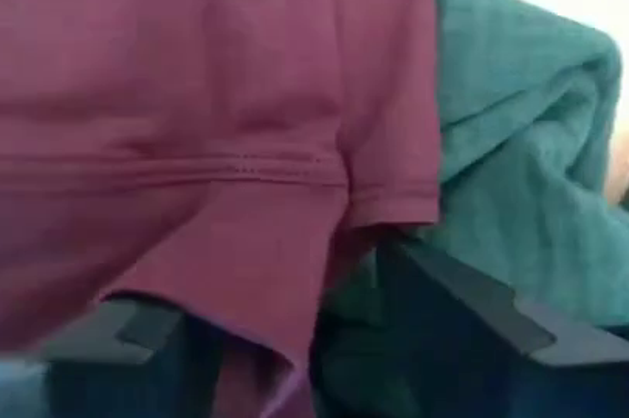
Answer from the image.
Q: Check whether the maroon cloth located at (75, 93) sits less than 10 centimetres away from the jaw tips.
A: Yes.
